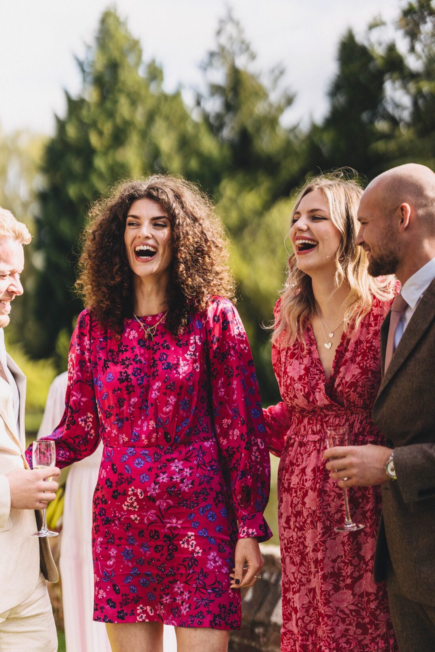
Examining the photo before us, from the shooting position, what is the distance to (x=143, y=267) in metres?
3.16

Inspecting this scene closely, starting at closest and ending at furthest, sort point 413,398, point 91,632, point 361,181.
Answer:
point 413,398 < point 91,632 < point 361,181

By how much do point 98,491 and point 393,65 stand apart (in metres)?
10.1

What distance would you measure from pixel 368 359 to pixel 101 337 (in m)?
1.10

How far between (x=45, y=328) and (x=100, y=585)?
15.3 m

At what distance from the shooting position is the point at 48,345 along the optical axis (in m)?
17.7

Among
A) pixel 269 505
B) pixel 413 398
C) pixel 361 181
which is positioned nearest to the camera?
pixel 413 398

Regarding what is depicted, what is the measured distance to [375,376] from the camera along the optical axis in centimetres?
304

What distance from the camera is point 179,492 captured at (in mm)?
2924

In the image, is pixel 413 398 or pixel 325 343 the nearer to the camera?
pixel 413 398

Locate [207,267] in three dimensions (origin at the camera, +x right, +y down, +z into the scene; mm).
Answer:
(-43, -249, 3287)

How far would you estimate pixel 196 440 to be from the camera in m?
3.02

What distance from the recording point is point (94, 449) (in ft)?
11.2

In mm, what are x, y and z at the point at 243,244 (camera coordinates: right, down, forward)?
(460, -1474, 13906)

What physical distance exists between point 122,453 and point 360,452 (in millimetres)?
965

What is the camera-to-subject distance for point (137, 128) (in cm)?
1678

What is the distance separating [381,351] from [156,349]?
89cm

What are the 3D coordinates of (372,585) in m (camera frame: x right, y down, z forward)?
(0.59, 0.99, 2.94)

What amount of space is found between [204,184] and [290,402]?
42.3ft

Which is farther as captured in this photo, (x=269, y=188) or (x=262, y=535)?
(x=269, y=188)

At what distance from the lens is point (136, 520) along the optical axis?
2.94 meters

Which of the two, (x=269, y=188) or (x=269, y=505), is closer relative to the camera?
(x=269, y=505)

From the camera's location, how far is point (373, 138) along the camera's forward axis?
13.4 metres
